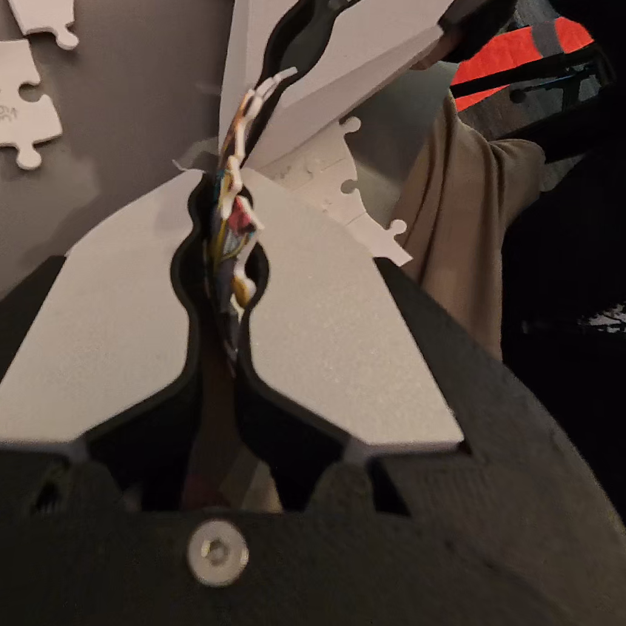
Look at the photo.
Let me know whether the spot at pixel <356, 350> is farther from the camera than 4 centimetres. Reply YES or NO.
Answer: YES.
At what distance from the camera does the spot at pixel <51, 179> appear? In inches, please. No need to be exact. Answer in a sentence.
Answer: The distance from the camera to the spot at pixel <51, 179> is 4 inches.
